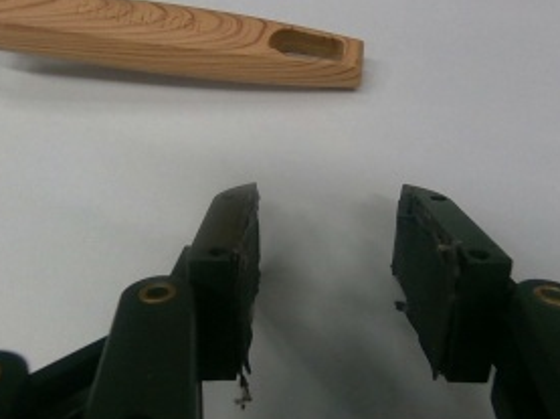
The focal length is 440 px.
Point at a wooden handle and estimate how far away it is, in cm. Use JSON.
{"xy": [96, 29], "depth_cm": 12.9}
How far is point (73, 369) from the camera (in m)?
0.06
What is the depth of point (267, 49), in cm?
13.2
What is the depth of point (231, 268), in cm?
7.0
